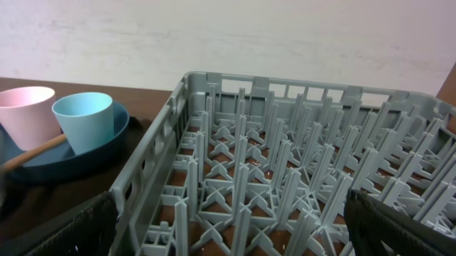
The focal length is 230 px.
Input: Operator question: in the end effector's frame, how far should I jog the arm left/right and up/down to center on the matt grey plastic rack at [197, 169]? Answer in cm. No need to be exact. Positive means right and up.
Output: -3, -7
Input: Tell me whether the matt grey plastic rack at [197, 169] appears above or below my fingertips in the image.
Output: above
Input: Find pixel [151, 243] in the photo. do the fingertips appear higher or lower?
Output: higher
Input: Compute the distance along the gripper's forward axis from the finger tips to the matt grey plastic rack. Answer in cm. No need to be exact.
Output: 13
